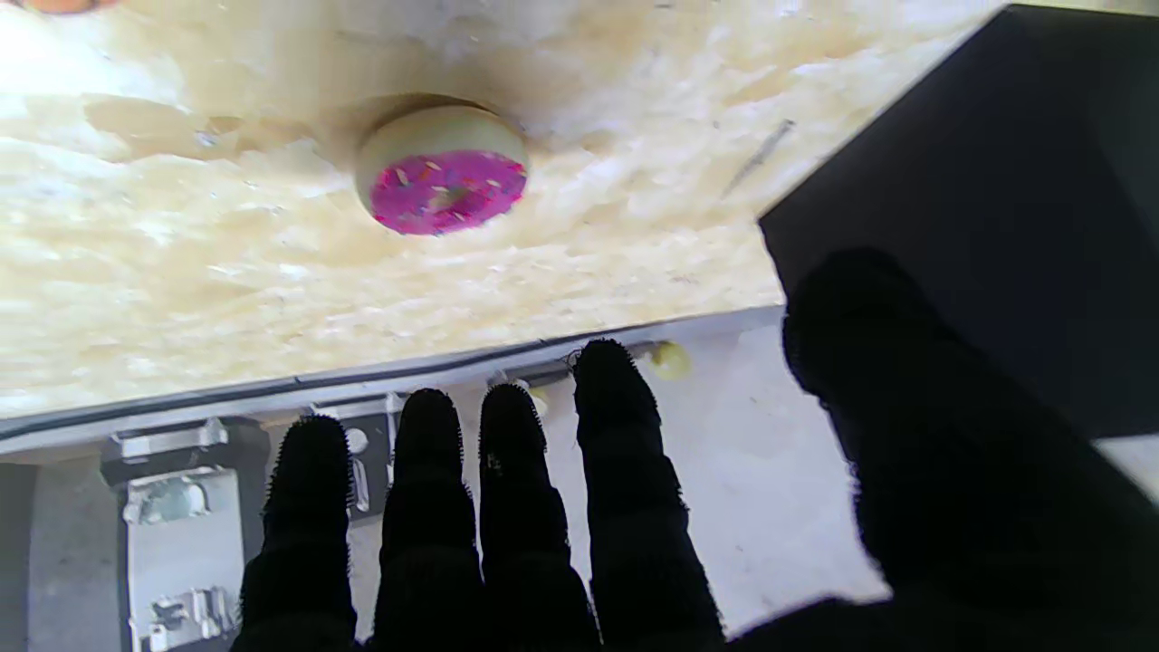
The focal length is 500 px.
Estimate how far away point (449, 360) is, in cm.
48.2
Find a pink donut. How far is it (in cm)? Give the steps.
Pixel: (445, 191)
Endpoints: (371, 202), (525, 183)
Apparent size = sqrt((525 - 371)^2 + (202 - 183)^2) = 155 px
Real size: about 5.3 cm
Distance from the camera = focal length * real size / apparent size = 500 * 5.3 / 155 = 17.1 cm
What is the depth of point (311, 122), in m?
0.15
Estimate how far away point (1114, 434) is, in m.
0.15
